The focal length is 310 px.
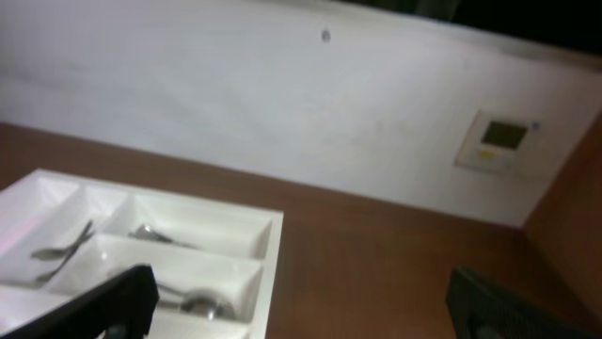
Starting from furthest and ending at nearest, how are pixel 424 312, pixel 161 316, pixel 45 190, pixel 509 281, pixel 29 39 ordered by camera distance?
pixel 29 39 → pixel 509 281 → pixel 45 190 → pixel 424 312 → pixel 161 316

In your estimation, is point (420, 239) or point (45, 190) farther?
point (420, 239)

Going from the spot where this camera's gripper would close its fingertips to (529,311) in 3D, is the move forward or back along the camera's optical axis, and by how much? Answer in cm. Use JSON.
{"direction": "back", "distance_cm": 3.1}

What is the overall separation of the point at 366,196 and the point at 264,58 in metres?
0.395

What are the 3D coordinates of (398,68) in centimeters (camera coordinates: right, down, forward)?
(20.0, -19.9, 60.6)

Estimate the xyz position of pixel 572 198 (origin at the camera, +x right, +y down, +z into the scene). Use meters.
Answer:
(0.588, 0.064, 0.649)

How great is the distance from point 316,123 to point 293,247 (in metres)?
0.276

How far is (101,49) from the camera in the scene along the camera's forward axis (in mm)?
638

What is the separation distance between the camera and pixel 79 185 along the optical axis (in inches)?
20.01

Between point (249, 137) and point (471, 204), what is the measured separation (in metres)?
0.558

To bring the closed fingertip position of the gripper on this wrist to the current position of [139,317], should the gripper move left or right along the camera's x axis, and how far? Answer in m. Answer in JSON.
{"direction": "left", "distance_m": 0.045}

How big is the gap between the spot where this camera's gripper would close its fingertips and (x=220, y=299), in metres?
0.372

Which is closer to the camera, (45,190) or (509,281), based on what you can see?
(45,190)

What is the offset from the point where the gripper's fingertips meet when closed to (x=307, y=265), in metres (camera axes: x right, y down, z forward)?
(0.015, 0.129, 0.423)

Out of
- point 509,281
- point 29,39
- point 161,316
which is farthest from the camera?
point 29,39

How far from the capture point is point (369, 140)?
2.241ft

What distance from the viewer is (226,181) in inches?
27.21

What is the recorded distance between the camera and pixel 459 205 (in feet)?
2.437

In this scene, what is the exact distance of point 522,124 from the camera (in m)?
0.630

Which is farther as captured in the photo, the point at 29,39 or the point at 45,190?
the point at 29,39

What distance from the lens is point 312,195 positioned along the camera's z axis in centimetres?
70.7

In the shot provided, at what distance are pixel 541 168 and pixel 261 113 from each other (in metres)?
0.635

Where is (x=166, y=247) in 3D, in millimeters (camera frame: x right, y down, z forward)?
(-187, 112, 431)

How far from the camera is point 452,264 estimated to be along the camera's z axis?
58.8cm

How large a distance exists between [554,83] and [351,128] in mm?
403

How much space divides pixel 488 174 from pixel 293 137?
455mm

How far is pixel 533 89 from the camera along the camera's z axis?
23.75 inches
